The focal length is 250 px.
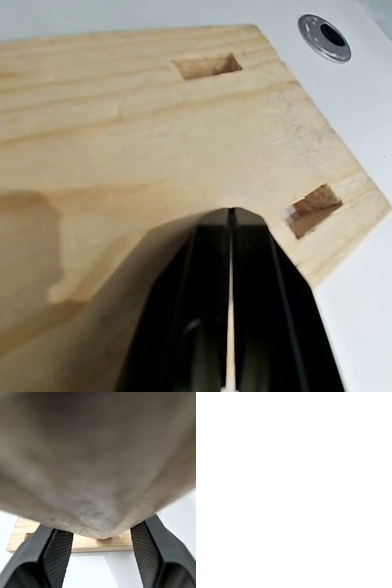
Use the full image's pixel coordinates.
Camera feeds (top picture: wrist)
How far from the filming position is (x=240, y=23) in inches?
6.90

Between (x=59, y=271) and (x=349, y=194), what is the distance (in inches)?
5.29

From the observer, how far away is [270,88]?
5.60 inches

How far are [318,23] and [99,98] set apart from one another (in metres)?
0.215

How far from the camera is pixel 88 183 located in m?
0.097

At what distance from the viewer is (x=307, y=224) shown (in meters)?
0.114

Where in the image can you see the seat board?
(123, 105)

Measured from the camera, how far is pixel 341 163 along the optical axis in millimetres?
133

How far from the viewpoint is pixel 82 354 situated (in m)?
0.077

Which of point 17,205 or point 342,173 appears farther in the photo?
point 342,173

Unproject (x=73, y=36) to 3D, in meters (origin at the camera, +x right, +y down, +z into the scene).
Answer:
(-0.053, -0.070, 0.119)

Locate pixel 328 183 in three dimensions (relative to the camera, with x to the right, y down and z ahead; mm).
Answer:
(70, -7, 124)

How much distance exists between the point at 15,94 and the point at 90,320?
3.40 inches

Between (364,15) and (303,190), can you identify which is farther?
(364,15)

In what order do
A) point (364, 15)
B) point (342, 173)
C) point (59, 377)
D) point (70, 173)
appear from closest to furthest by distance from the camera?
1. point (59, 377)
2. point (70, 173)
3. point (342, 173)
4. point (364, 15)

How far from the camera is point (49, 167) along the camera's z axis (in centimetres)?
9.5

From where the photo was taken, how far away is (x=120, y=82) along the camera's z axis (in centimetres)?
11.7

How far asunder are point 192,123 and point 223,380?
9.9 centimetres
